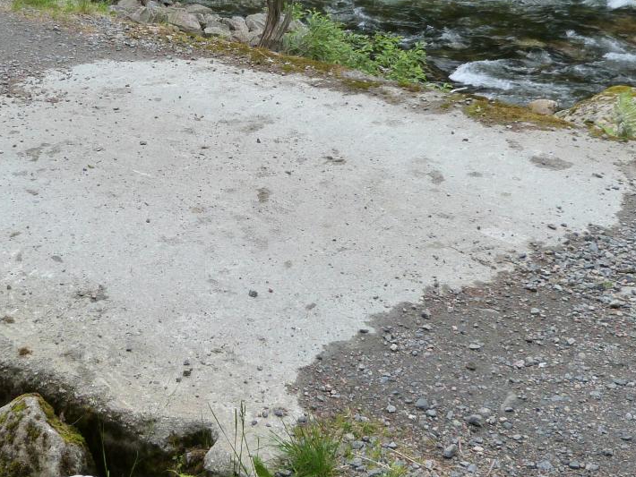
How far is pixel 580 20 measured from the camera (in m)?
15.8

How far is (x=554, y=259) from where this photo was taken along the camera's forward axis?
5343 mm

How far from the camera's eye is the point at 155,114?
6.84 metres

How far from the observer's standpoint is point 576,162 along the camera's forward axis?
260 inches

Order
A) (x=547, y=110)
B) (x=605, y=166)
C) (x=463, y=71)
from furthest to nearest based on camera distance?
(x=463, y=71)
(x=547, y=110)
(x=605, y=166)

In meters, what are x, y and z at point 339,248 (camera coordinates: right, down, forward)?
(0.12, 0.05, 5.26)

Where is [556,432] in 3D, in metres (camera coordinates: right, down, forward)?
(1.01, 0.83, 3.97)

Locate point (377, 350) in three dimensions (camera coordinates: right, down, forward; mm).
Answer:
(287, 554, 4449)

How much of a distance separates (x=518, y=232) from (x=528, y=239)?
3.6 inches

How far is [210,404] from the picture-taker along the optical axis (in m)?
3.92

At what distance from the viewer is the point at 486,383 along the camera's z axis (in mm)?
4285

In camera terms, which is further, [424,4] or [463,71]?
[424,4]

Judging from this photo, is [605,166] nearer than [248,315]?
No

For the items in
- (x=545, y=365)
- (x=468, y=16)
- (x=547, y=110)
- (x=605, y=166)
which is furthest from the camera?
(x=468, y=16)

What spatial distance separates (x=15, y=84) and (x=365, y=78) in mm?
3200

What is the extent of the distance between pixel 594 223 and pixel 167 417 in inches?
127

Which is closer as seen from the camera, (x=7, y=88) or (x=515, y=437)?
(x=515, y=437)

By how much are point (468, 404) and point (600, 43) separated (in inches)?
464

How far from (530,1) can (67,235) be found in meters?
13.8

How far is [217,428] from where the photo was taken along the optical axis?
380cm

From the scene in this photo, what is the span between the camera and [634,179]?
6.42 meters

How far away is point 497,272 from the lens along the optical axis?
517 cm

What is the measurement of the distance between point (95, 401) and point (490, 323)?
6.88ft
